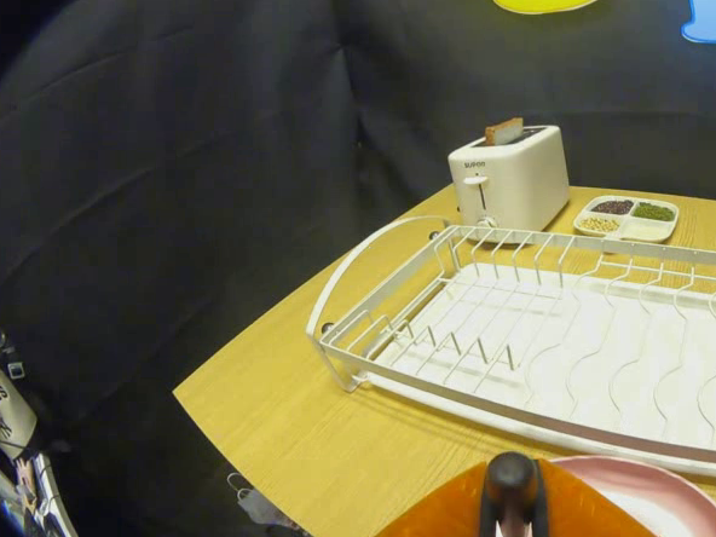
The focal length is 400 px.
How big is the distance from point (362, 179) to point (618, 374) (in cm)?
96.3

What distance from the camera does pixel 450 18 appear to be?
72.4 centimetres

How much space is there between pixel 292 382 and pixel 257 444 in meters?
0.10

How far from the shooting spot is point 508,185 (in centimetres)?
50.3

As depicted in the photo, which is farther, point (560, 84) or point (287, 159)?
point (287, 159)

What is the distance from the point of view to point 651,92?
51.9cm

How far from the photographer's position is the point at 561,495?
0.09 m

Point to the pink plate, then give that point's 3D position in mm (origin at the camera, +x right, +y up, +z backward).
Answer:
[668, 507], at (177, -175, -146)

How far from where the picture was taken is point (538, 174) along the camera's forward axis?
0.53 meters

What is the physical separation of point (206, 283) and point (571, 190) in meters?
0.87

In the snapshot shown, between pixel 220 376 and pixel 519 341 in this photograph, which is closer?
pixel 519 341

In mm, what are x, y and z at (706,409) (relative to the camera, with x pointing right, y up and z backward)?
(251, -121, -191)

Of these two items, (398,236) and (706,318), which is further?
(398,236)

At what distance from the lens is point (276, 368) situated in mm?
486

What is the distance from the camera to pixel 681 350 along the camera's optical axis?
0.25 m

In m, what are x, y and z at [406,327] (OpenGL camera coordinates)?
(0.055, -0.077, -0.451)

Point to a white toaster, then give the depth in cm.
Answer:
(510, 177), 49.7 cm

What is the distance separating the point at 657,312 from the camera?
1.013ft

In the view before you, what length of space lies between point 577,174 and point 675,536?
2.523ft

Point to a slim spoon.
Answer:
(512, 474)
